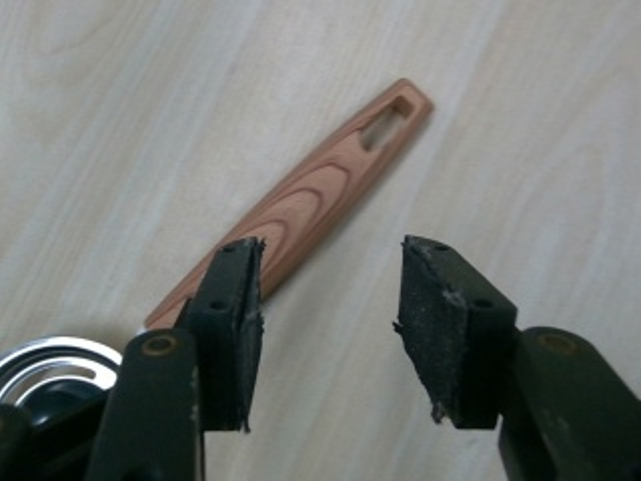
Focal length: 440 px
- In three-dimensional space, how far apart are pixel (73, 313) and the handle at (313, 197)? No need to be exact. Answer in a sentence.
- As the crow flies, pixel (73, 313) to the handle at (313, 197) is 4 in.
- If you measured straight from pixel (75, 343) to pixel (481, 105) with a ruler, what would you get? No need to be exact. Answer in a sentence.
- The 3D distance between pixel (75, 343) and pixel (481, 105) comes to 7 in.
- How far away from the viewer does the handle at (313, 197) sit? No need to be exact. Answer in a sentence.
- The photo places the handle at (313, 197) at a depth of 6 in.
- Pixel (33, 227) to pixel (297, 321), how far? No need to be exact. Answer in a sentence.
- The 3D distance between pixel (33, 227) and pixel (297, 321) comes to 4 in.
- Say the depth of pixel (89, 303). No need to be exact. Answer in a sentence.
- Pixel (89, 303) appears at a camera distance of 6 in.
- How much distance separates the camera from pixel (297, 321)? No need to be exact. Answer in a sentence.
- Seen from the camera, pixel (297, 321) lies at a depth of 6 in.
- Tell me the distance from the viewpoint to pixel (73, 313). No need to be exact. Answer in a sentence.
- Measured from the camera, pixel (73, 313) is 6 in away.
